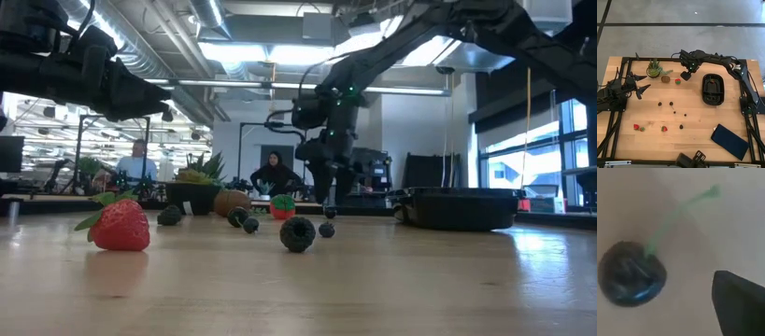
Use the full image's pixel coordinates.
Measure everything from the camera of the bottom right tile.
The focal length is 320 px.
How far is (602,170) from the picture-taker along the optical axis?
0.115 meters

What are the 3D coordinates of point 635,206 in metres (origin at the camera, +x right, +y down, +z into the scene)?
(-0.017, -0.017, 0.120)

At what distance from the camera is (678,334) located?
13.7 centimetres

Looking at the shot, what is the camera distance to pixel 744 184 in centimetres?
12.5

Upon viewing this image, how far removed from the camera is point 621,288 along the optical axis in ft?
0.367

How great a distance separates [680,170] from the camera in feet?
0.392

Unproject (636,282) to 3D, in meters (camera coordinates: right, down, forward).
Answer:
(-0.016, 0.011, 0.112)

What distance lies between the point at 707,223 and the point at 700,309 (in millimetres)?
35

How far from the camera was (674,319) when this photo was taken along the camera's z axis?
135 millimetres

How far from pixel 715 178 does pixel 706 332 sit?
6.2 cm

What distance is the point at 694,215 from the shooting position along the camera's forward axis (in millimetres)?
125

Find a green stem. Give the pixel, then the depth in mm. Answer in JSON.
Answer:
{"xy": [670, 223], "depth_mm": 124}

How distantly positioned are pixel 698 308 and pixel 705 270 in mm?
16

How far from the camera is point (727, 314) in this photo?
0.338 ft

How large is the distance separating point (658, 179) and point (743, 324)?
2.29 inches
